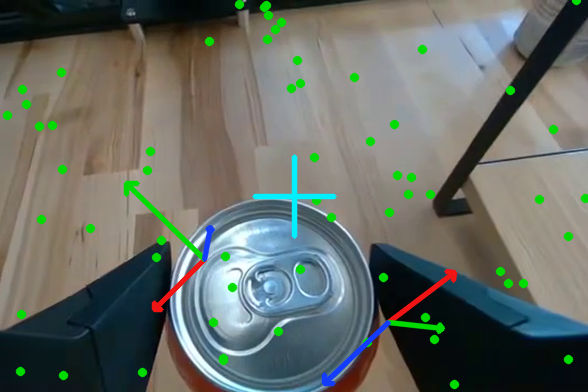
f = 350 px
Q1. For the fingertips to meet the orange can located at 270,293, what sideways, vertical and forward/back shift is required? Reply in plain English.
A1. 0.4 centimetres left, 0.2 centimetres down and 1.5 centimetres back, relative to the hand.

